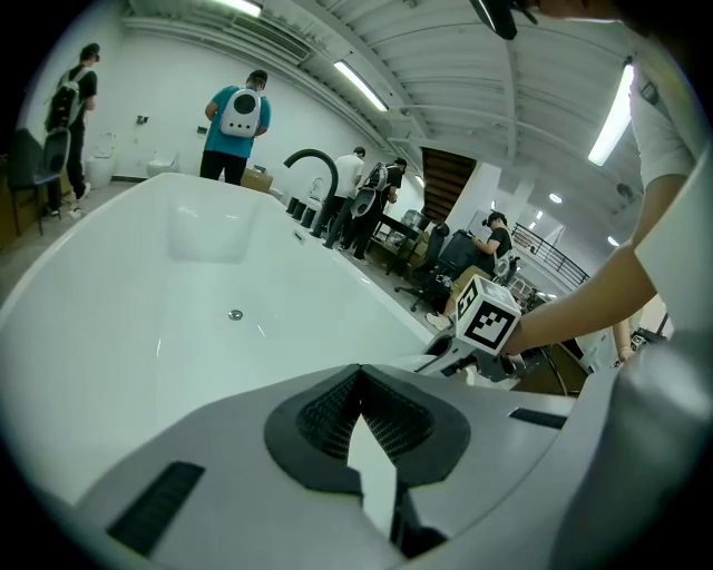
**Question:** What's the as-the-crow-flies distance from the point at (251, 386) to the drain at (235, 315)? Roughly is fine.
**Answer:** 0.35 meters.

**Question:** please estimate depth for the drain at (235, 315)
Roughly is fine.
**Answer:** 0.65 meters.

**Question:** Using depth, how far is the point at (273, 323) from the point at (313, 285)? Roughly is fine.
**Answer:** 0.29 meters.

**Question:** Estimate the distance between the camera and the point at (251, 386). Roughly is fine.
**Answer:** 0.45 meters.

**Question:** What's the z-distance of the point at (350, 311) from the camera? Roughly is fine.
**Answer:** 0.46 meters.

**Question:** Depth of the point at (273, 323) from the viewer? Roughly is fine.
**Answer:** 0.67 meters.

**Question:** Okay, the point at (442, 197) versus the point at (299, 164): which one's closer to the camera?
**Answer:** The point at (299, 164).

